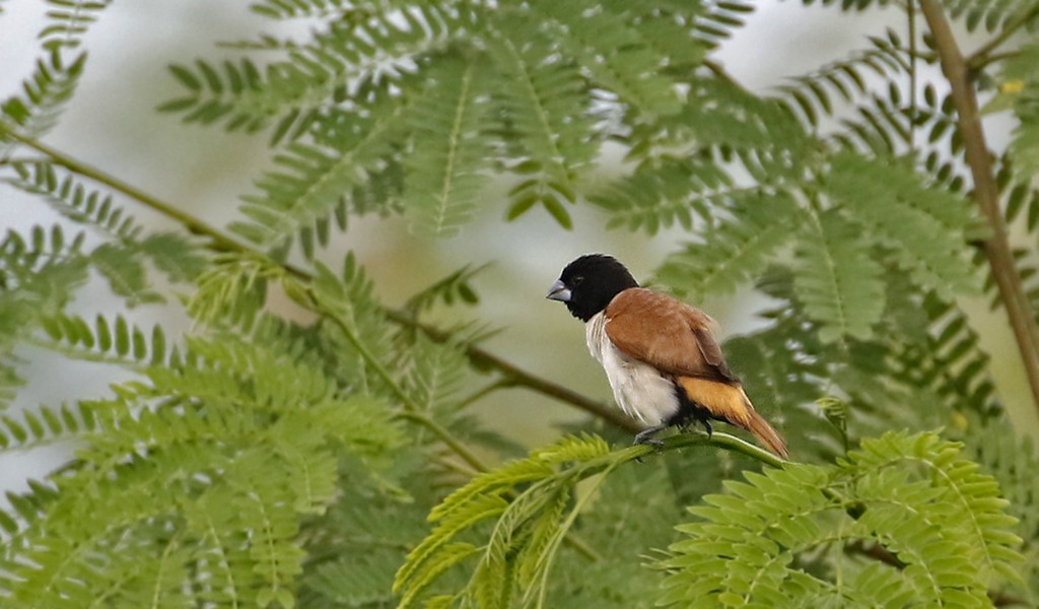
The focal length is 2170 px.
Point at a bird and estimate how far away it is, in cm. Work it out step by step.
Location: (656, 353)
Endpoints: (563, 268), (785, 458)
Apparent span = √((785 − 563)² + (458 − 268)²) = 292 px
Physical span ≈ 10.3 cm
Depth = focal length × physical span ÷ apparent span = 2170 × 10.3 ÷ 292 = 76.5 cm
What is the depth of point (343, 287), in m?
1.019
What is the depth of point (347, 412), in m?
0.847
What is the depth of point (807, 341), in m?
0.991
